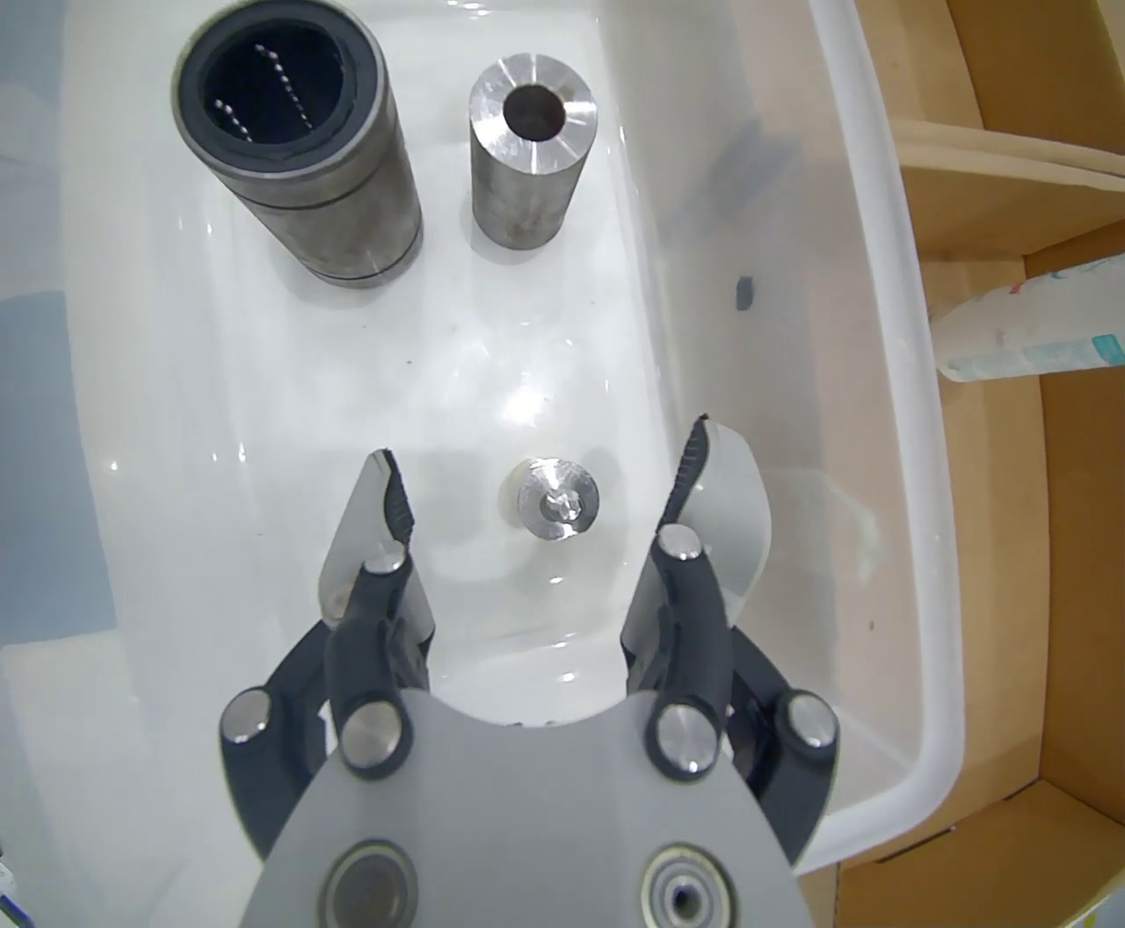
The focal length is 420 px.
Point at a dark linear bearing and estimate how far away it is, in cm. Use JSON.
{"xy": [293, 169], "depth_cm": 9.4}
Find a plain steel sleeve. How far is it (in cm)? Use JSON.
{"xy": [528, 158], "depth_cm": 12.0}
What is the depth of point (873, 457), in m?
0.093
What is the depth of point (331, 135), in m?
0.095
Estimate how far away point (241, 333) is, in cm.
15.8
